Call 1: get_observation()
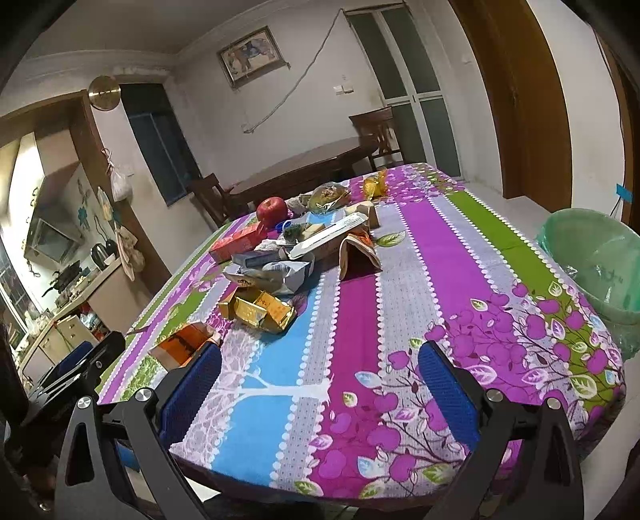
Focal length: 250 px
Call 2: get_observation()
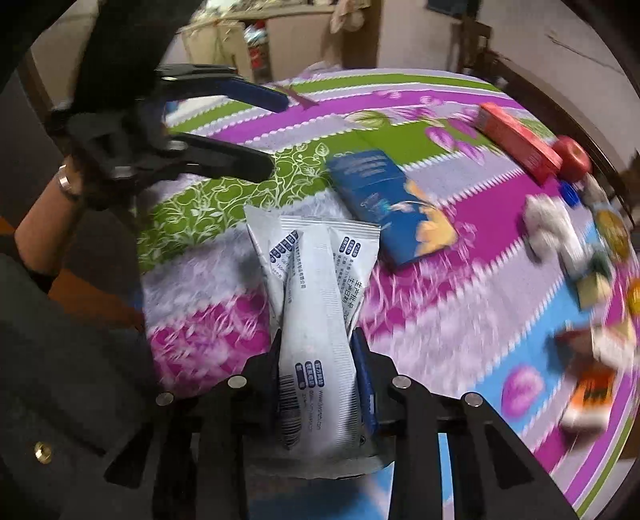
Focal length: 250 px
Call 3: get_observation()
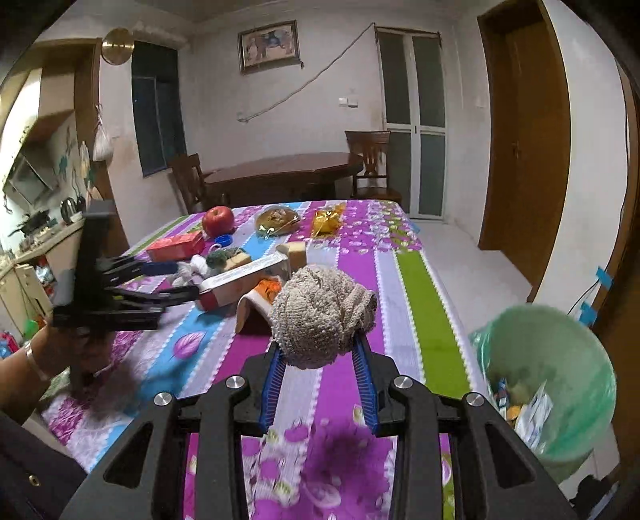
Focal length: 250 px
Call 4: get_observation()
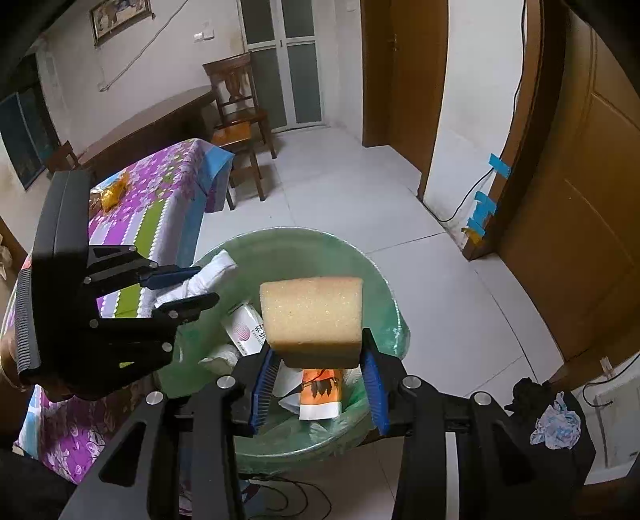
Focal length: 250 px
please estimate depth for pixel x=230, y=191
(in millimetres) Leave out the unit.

1657

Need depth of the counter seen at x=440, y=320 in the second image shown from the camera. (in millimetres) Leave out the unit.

158

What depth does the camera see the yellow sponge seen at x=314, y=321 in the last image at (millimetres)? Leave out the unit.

90

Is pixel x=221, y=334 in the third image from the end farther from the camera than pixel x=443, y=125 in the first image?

nope

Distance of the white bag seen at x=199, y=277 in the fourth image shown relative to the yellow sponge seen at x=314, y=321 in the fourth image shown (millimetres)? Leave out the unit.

149

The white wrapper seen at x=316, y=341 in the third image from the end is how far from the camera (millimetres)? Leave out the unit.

90

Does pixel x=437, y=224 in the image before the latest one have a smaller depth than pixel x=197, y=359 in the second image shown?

nope

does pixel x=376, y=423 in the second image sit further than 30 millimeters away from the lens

yep

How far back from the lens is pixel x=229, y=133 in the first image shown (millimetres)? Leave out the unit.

2172

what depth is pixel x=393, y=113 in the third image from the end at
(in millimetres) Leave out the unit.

271

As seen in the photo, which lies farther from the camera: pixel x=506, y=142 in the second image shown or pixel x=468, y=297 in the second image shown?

pixel x=506, y=142 in the second image shown

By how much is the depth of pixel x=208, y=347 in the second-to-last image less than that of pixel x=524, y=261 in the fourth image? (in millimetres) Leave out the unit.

690

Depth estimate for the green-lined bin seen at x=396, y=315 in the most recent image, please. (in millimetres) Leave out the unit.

211

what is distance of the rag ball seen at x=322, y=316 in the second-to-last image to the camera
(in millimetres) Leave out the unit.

103

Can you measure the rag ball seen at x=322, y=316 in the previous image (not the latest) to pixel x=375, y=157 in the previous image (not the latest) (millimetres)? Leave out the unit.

2343

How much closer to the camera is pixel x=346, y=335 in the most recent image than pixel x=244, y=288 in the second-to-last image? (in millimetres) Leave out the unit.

209

